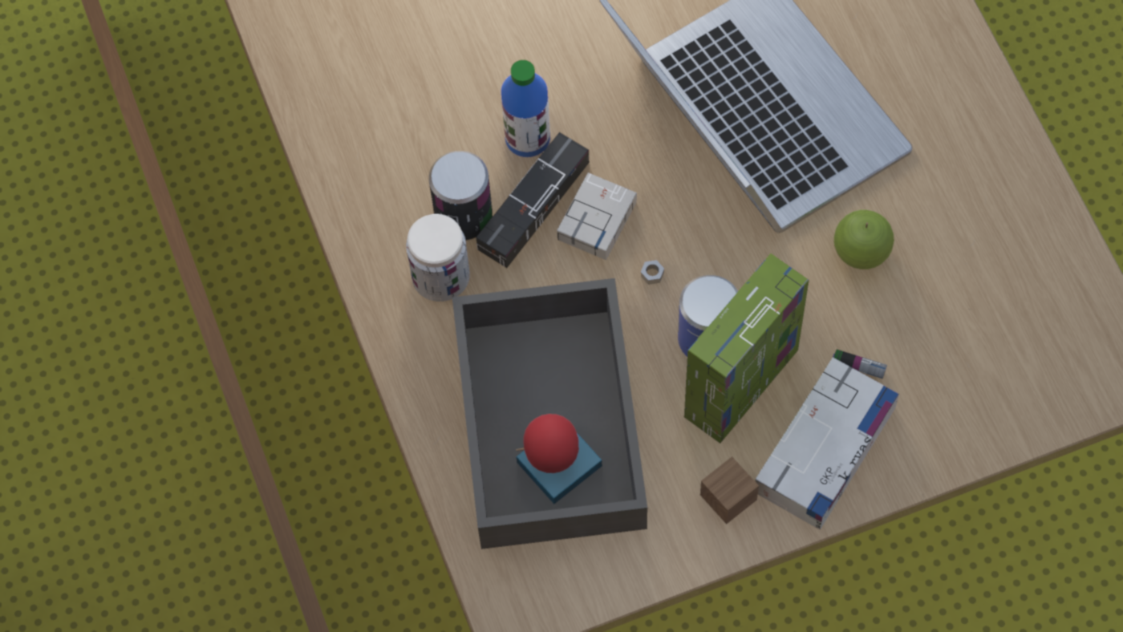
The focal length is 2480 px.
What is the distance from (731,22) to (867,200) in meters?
0.31

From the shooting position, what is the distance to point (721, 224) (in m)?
3.14

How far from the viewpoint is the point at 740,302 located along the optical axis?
2.87 meters

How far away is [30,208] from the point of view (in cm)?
395.3

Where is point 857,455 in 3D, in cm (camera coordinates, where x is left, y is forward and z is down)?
(-35.3, 295.5, 16.6)

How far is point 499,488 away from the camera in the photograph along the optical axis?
299.4cm

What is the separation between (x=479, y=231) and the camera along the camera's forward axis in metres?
3.12

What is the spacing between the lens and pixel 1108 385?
3.04m

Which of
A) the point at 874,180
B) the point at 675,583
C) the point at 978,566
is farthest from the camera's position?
the point at 978,566

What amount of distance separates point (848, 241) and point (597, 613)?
21.90 inches

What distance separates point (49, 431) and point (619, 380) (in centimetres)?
118.2

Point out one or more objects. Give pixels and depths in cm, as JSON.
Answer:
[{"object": "battery", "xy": [861, 363], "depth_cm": 303.5}, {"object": "box", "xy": [744, 348], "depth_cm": 284.4}]

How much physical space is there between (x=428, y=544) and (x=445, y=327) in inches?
27.44

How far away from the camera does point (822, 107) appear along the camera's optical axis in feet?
10.47

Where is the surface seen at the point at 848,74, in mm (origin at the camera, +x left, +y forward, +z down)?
(-371, 3211, -312)

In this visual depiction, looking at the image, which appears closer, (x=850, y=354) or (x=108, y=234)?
(x=850, y=354)

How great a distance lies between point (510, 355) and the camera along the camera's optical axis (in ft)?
10.06

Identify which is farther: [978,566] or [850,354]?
[978,566]
